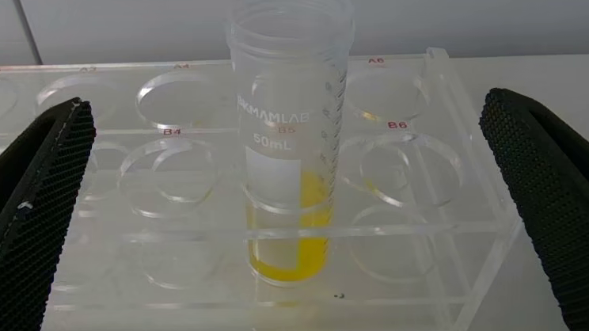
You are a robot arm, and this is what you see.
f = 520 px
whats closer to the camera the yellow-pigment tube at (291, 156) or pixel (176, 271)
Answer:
The yellow-pigment tube at (291, 156).
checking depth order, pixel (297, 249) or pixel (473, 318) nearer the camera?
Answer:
It looks like pixel (297, 249) is nearer.
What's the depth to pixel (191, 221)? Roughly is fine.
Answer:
The depth is 8 inches.
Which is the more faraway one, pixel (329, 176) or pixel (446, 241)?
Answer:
Farther: pixel (446, 241)
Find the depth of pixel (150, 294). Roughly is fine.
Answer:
8 inches from the camera.
